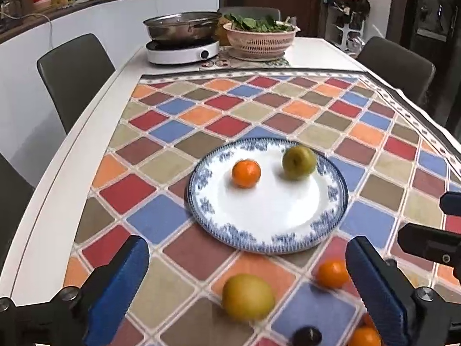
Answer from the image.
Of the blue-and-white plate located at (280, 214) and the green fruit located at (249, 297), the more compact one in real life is the green fruit.
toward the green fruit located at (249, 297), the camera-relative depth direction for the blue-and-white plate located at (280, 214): closer
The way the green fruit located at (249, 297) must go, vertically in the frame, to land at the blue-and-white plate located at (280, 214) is up.
